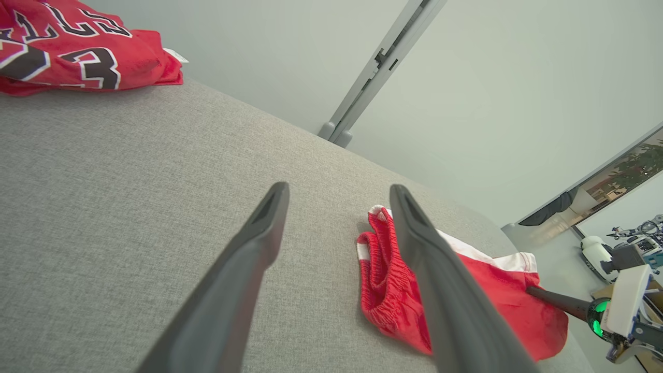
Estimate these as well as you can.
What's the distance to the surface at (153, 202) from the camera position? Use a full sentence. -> The surface at (153, 202) sits 20.2 centimeters from the camera.
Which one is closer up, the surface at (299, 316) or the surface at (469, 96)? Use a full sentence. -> Weighing the surface at (299, 316) against the surface at (469, 96) for camera distance, the nearer is the surface at (299, 316).
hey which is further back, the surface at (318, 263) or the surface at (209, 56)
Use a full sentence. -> Seen from the camera, of the surface at (318, 263) and the surface at (209, 56) the further one is the surface at (209, 56).
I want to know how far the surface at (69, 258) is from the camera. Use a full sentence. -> The surface at (69, 258) has a depth from the camera of 15.0 centimeters.
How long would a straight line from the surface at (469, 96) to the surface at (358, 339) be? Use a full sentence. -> The distance separating the surface at (469, 96) and the surface at (358, 339) is roughly 81.9 centimeters.
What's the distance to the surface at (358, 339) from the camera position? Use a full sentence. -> Seen from the camera, the surface at (358, 339) lies at a depth of 21.9 centimeters.
